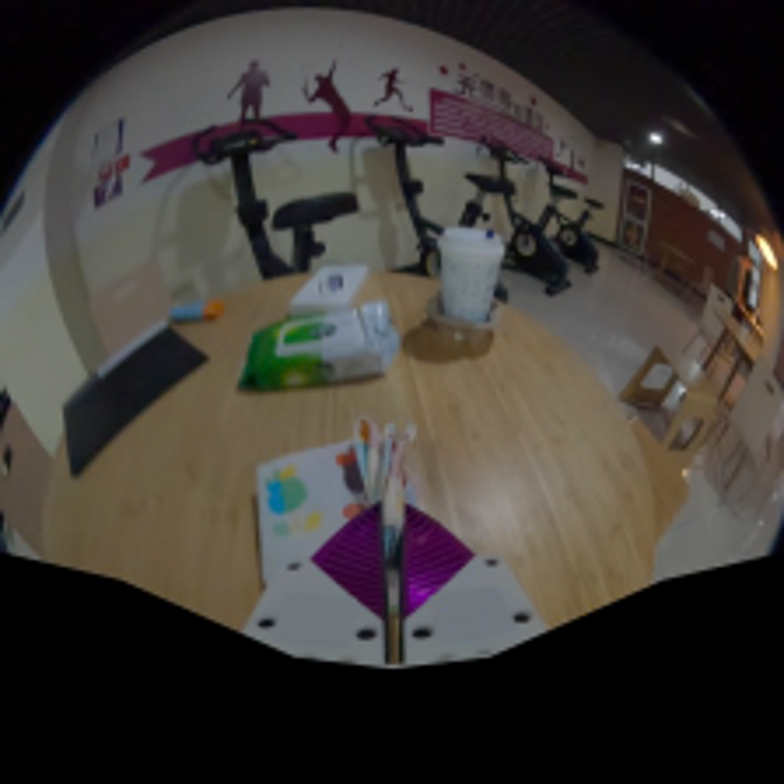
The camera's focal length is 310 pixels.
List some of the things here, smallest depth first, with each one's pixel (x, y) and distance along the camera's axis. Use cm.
1. white paint-splattered notebook: [302, 498], 22.2 cm
2. white plastic cup: [470, 257], 34.7 cm
3. green white wipes package: [330, 348], 36.2 cm
4. white box: [334, 288], 52.5 cm
5. black exercise bike: [299, 218], 80.3 cm
6. black exercise bike: [397, 134], 142.8 cm
7. black exercise bike: [530, 253], 268.0 cm

